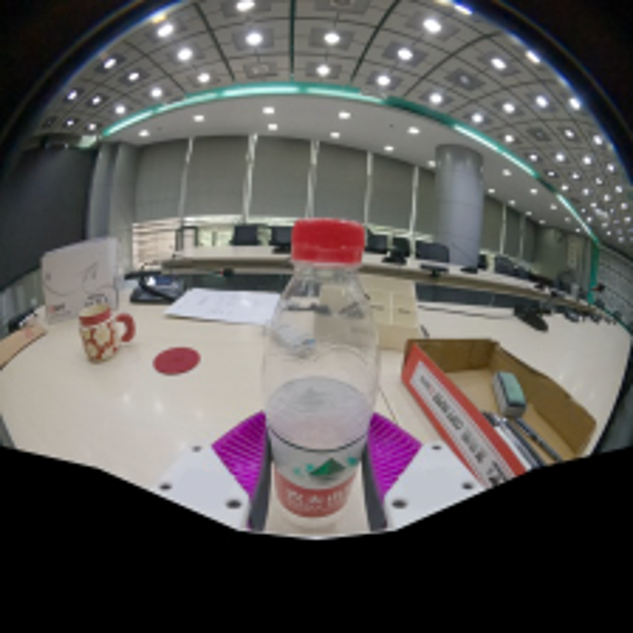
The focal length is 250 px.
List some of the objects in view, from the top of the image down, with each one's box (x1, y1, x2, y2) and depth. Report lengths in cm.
- black office chair: [229, 226, 260, 246], 452.3 cm
- black office chair: [271, 226, 294, 246], 483.2 cm
- black office chair: [365, 232, 387, 254], 518.8 cm
- black office chair: [393, 237, 410, 257], 557.4 cm
- black office chair: [415, 240, 449, 263], 311.0 cm
- black office chair: [495, 254, 514, 277], 314.3 cm
- beige box: [359, 274, 421, 350], 53.9 cm
- white paper sheet: [164, 288, 280, 325], 63.5 cm
- red round coaster: [153, 348, 201, 376], 38.0 cm

